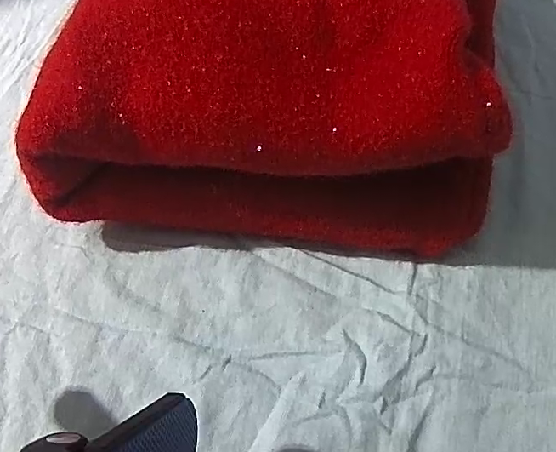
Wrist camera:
Looking at point 122,314 and point 445,37, what sits nearer the lens is point 445,37.
The depth at point 332,331 is 26.5 centimetres.
The distance from the camera to point 92,418 comes out to 25.3 centimetres.
Between point 445,37 and point 426,309, the distance is 11.7 centimetres.
